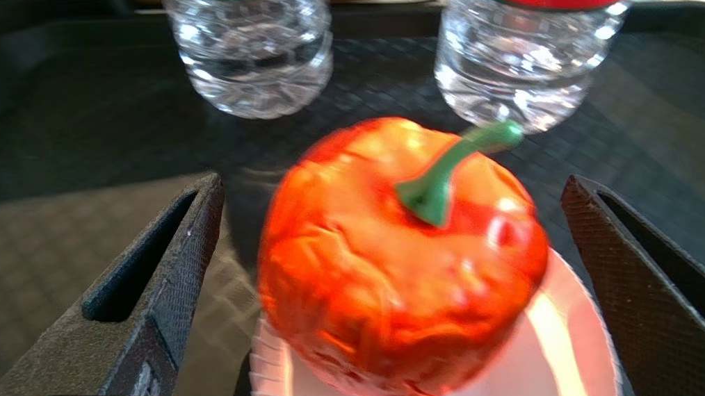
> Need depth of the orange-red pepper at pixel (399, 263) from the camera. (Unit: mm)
~94 mm
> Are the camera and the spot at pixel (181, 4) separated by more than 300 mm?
nope
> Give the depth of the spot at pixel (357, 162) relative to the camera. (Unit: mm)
~109 mm
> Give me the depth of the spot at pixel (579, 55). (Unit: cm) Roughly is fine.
~17 cm
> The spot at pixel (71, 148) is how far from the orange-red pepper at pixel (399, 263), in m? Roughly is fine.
~0.18 m
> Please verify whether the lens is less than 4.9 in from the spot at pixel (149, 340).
yep
